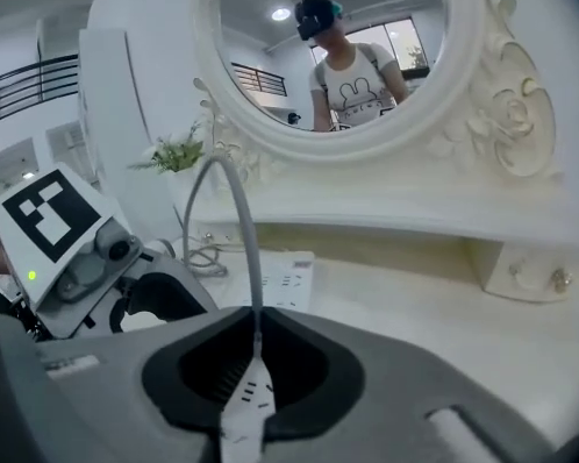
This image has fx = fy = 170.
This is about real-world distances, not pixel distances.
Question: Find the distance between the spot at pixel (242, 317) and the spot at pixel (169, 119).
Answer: 28.1 inches

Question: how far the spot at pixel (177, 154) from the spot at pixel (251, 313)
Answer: 19.2 inches

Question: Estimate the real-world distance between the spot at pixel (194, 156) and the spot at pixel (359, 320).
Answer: 20.9 inches

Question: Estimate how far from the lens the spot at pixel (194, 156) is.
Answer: 16.9 inches

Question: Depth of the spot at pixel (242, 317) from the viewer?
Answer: 3.6 inches

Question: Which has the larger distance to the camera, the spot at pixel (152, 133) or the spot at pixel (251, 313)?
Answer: the spot at pixel (152, 133)

